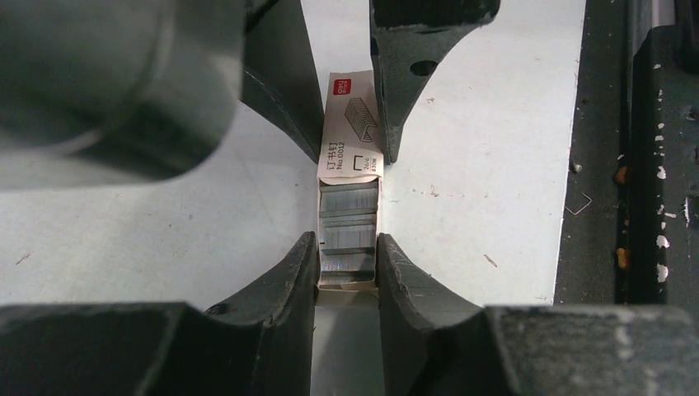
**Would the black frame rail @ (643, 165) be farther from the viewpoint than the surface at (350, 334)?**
Yes

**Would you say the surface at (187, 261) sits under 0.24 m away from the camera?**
Yes

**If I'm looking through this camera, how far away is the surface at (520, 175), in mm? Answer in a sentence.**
The surface at (520, 175) is at a depth of 164 mm.

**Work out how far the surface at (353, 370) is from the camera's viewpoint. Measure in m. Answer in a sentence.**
The surface at (353, 370) has a depth from the camera of 0.13 m.

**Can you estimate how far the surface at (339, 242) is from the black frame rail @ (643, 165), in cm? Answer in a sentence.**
The segment joining the black frame rail @ (643, 165) and the surface at (339, 242) has a length of 15 cm.

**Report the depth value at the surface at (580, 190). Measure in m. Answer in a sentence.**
Measured from the camera, the surface at (580, 190) is 0.17 m away.

